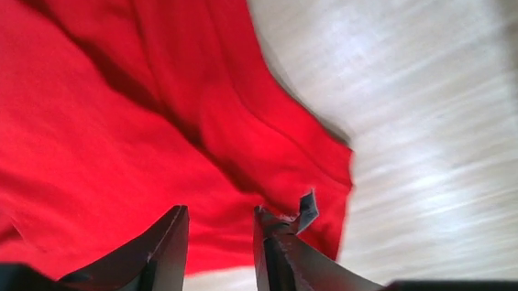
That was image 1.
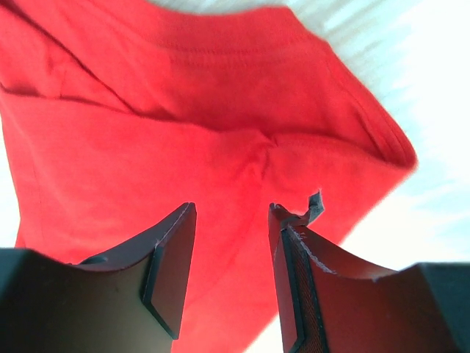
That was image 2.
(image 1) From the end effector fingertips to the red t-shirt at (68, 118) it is 5.3 inches.
